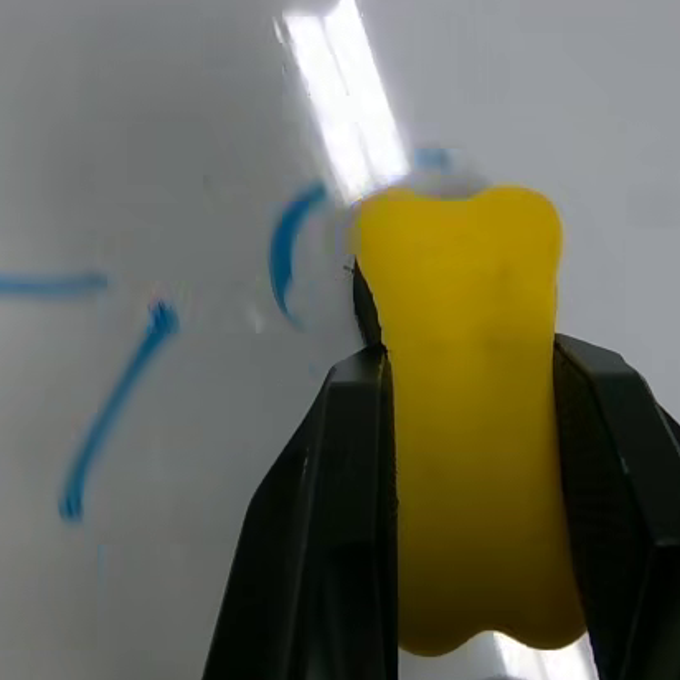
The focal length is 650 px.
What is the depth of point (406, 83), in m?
0.121
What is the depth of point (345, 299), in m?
0.118
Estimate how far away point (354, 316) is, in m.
0.118
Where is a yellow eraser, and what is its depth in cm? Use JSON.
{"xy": [459, 273], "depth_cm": 9.2}
